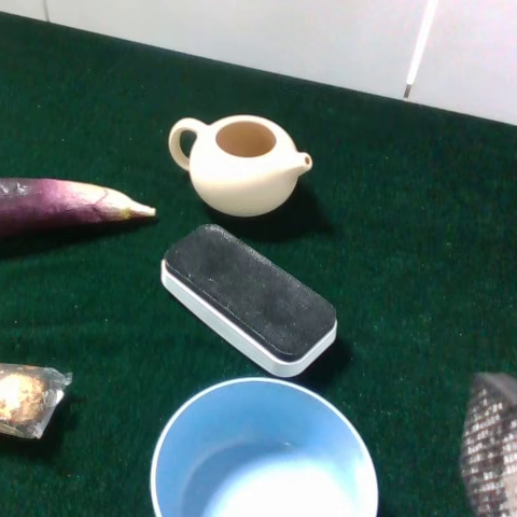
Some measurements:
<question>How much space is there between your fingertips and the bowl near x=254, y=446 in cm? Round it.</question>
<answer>28 centimeters</answer>
